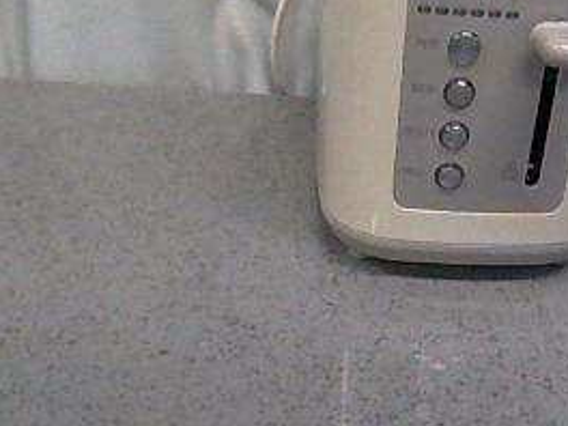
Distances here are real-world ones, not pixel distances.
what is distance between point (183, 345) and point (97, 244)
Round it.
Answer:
11cm
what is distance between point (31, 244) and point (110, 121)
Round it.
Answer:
18cm
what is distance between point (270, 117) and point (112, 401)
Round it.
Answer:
33cm
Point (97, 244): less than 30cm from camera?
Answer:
no
